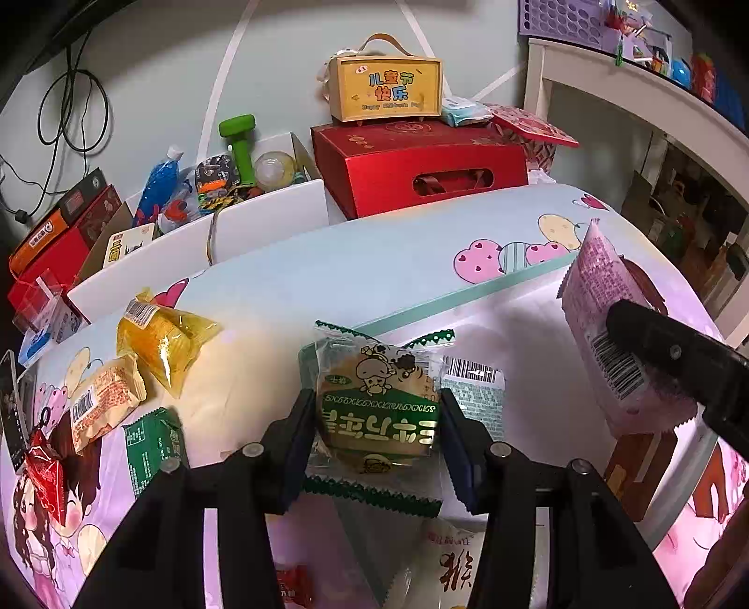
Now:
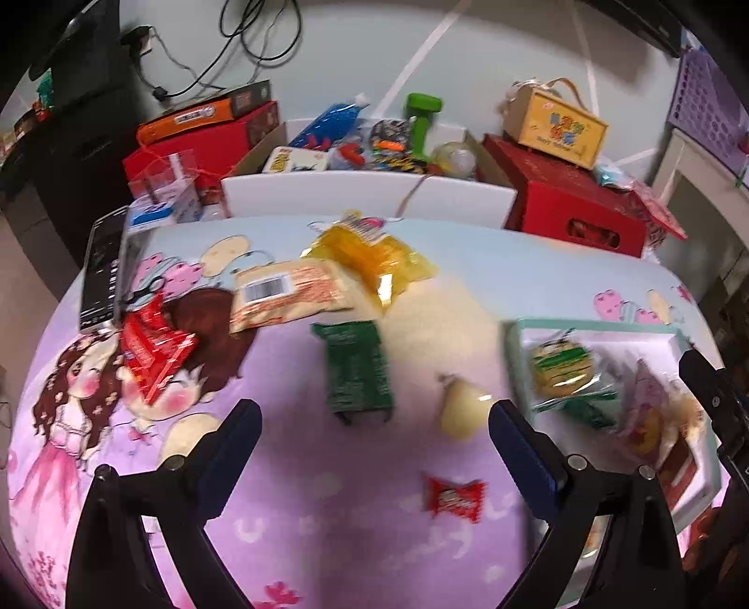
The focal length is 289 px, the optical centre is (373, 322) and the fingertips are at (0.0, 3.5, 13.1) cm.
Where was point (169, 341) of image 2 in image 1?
[48, 470]
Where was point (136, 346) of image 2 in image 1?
[35, 480]
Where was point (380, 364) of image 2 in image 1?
[166, 455]
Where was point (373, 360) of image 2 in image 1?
[161, 452]
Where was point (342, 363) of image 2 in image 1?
[136, 464]
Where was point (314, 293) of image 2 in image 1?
[115, 396]
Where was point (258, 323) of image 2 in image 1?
[94, 435]
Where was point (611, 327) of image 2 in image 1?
[476, 294]
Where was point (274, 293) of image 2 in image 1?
[87, 408]
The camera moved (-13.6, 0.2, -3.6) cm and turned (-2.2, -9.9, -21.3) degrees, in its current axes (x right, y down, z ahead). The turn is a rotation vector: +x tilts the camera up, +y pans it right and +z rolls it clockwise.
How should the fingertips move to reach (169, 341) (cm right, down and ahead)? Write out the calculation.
Same point in image 1: (48, 470)
Lens distortion: too large to triangulate
Estimated depth ≈ 18.4 cm
Right of the camera ≈ -15.9 cm
Down from the camera ≈ 1.5 cm
From the fingertips = (right, down, depth) − fingertips = (-15.9, 1.5, 18.4) − (0.0, 3.5, 13.1) = (-15.9, -2.0, 5.3) cm
Between the fingers? no
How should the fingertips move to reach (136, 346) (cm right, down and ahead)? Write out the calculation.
Same point in image 1: (35, 480)
Lens distortion: too large to triangulate
Estimated depth ≈ 17.2 cm
Right of the camera ≈ -18.9 cm
Down from the camera ≈ 2.0 cm
From the fingertips = (right, down, depth) − fingertips = (-18.9, 2.0, 17.2) − (0.0, 3.5, 13.1) = (-18.9, -1.5, 4.1) cm
Between the fingers? no
